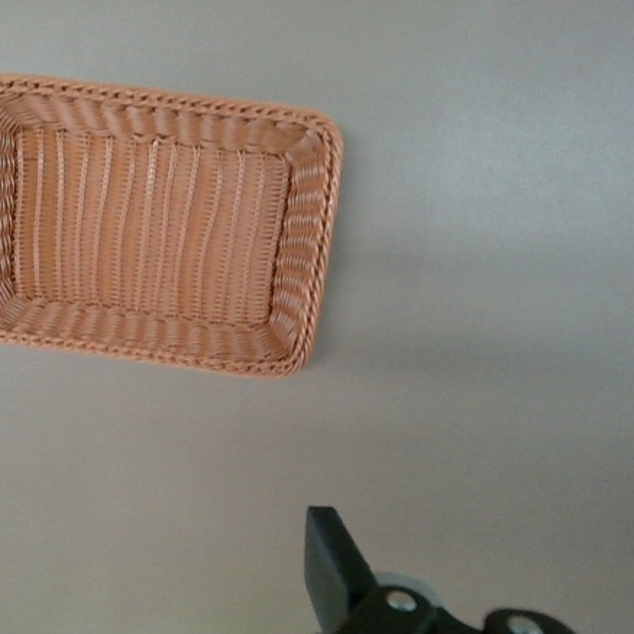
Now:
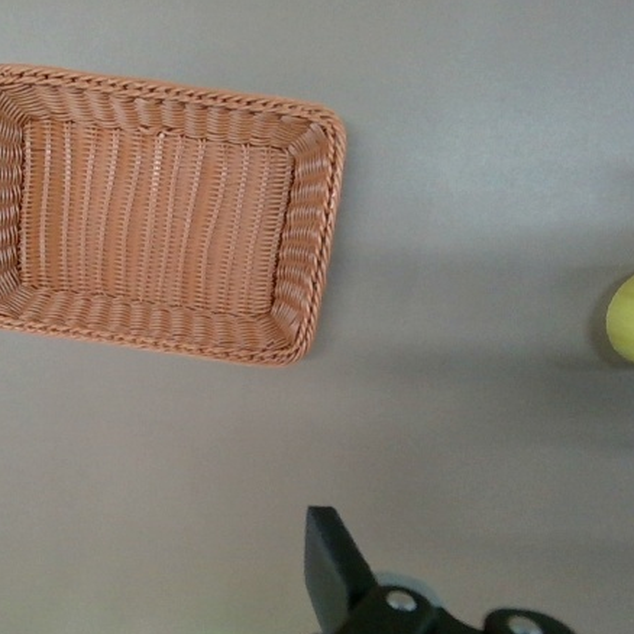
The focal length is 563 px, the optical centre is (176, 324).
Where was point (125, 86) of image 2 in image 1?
[116, 94]
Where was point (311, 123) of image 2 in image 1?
[307, 130]
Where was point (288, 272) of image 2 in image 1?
[286, 281]
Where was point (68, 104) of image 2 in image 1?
[60, 113]
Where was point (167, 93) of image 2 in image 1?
[159, 101]
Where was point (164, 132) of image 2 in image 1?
[158, 140]
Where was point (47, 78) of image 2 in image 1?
[37, 88]
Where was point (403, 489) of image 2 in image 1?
[405, 499]
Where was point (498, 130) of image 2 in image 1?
[500, 134]
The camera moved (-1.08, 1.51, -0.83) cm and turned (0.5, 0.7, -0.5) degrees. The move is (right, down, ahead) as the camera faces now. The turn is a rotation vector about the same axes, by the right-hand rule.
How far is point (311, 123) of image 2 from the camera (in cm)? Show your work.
Match in image 1: (307, 130)
Lens distortion: small
Corrected for the turn = (307, 130) rotated by (-0.5, -0.7, 0.5) degrees = (301, 137)
Parallax in y = 137 - 123 = 14 px
Pixels from centre = 137 - 324 = -187 px
Depth = (focal length · move down - pixels from centre · move ahead) / parallax = (563 · 1.51 - (-187) · (-0.83)) / 14 = (850.13 - 155.21) / 14 = 694.92 / 14 = 49.6 cm
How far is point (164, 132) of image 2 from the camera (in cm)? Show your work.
Match in image 1: (158, 140)
Lens distortion: small
Corrected for the turn = (158, 140) rotated by (-0.5, -0.7, 0.5) degrees = (153, 145)
Parallax in y = 145 - 132 = 13 px
Pixels from centre = 145 - 324 = -179 px
Depth = (focal length · move down - pixels from centre · move ahead) / parallax = (563 · 1.51 - (-179) · (-0.83)) / 13 = (850.13 - 148.57) / 13 = 701.56 / 13 = 54.0 cm
